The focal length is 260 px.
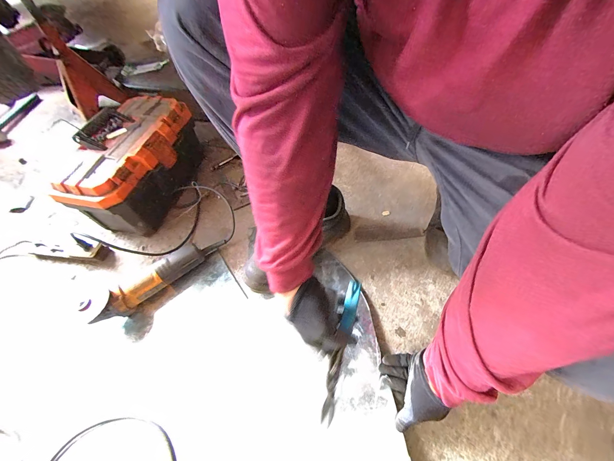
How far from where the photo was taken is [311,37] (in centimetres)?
21.3

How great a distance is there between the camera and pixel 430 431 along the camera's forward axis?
0.454m

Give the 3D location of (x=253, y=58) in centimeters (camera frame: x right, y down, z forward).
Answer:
(-4.7, -15.3, 23.3)

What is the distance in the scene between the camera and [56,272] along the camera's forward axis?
70.3cm

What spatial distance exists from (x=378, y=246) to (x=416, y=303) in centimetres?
16.3

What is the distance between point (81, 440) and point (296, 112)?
0.714 meters

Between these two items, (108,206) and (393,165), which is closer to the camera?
(108,206)

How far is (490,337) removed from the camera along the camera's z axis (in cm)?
24.9

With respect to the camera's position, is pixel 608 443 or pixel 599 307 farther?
pixel 608 443

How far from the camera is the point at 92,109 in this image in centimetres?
101.7

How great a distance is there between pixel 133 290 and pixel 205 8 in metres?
0.556

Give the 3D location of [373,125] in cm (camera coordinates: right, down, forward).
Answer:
(10.6, -16.6, 41.4)

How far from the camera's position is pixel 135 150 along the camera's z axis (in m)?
0.631

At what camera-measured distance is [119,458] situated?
0.514 metres

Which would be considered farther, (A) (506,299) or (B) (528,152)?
(B) (528,152)

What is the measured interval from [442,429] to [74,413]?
72.3 centimetres

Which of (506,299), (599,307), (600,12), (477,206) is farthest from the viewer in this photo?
(477,206)

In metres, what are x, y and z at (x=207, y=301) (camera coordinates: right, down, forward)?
(-0.234, 0.167, 0.617)

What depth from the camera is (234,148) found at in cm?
44.0

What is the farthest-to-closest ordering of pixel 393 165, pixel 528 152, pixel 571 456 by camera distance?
pixel 393 165, pixel 571 456, pixel 528 152

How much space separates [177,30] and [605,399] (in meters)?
0.583

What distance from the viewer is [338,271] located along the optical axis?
2.064 feet

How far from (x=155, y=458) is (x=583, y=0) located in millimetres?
835
